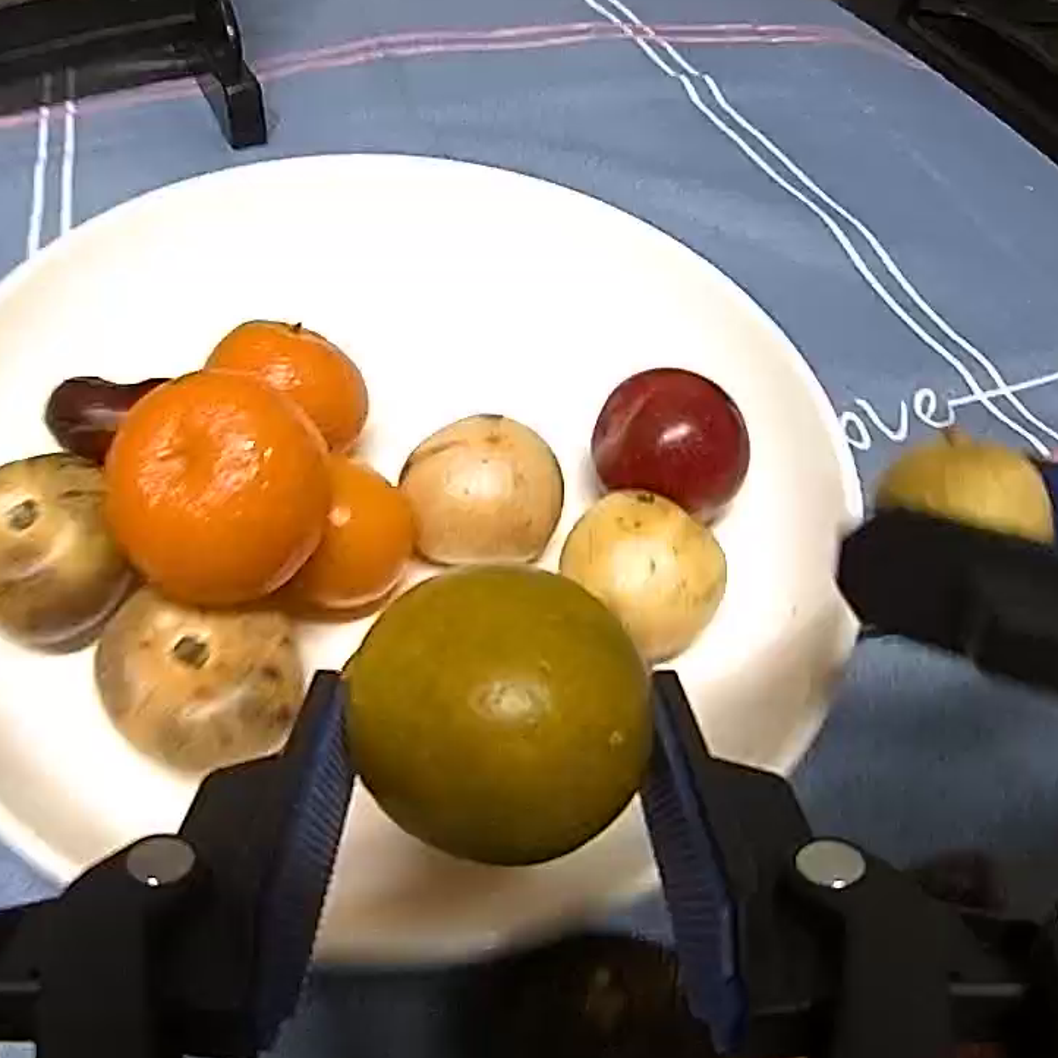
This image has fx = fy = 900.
<question>Tell me the distance from the viewpoint to the white plate.</question>
<answer>29.8 cm</answer>
<question>Tell me the width of the green-yellow fruit in the real world.</question>
<answer>3.7 cm</answer>
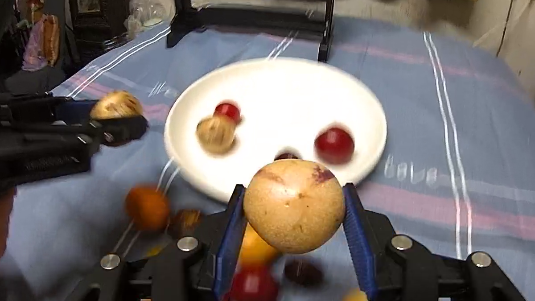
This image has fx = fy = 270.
<question>Tell me the distance from the viewpoint to the similar tan fruit.</question>
<answer>9.4 cm</answer>
<question>Tell me the width of the similar tan fruit in the real world.</question>
<answer>3.7 cm</answer>
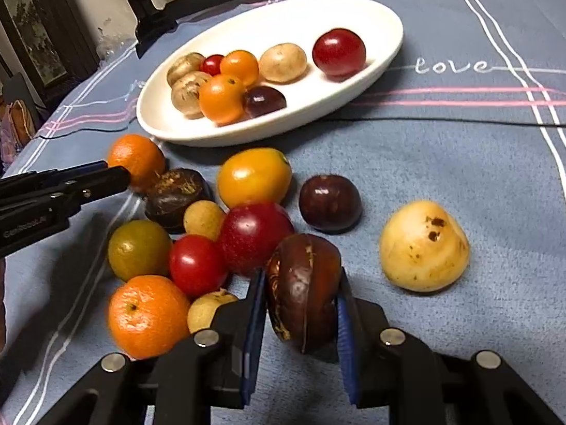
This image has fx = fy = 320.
<question>Tell me the distance from the viewpoint to the dark brown chestnut-like fruit at [303, 289].</question>
<answer>9.4 cm</answer>
<question>Tell me the width of the dark brown chestnut-like fruit at [303, 289] in the real world.</question>
<answer>2.2 cm</answer>
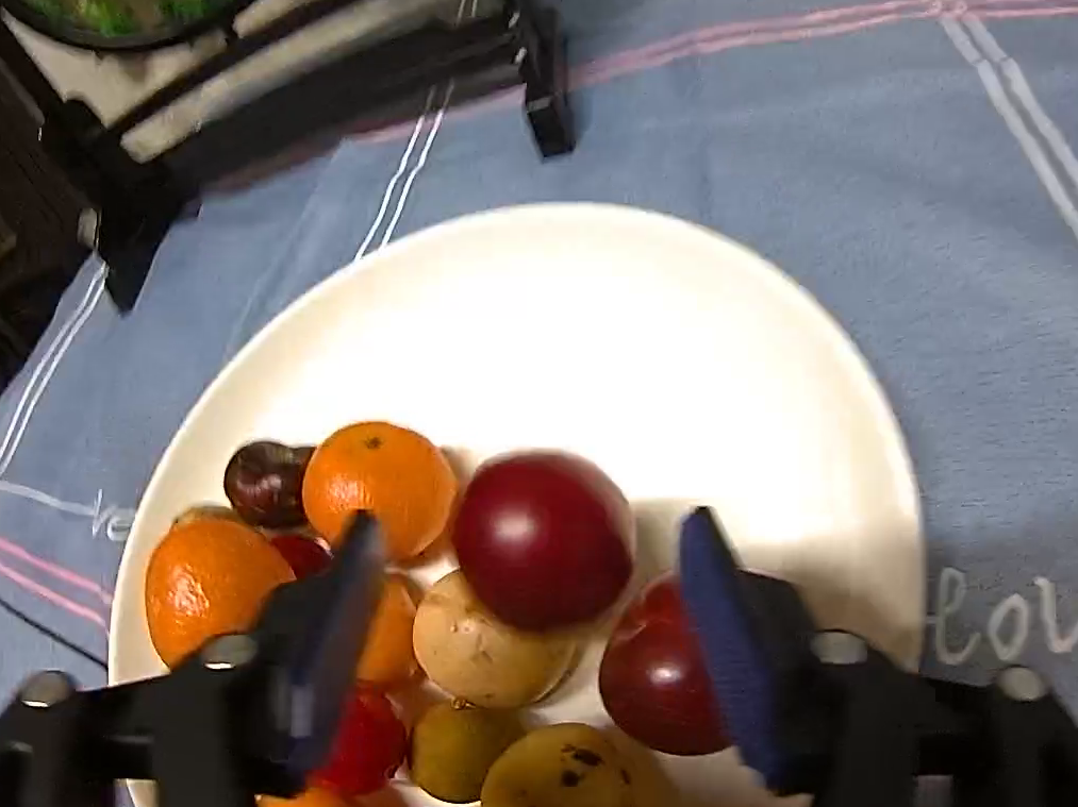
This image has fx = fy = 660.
<question>Tell me the distance from the viewpoint to the white plate.</question>
<answer>21.1 cm</answer>
<question>Tell me the width of the dark red plum in the real world.</question>
<answer>3.8 cm</answer>
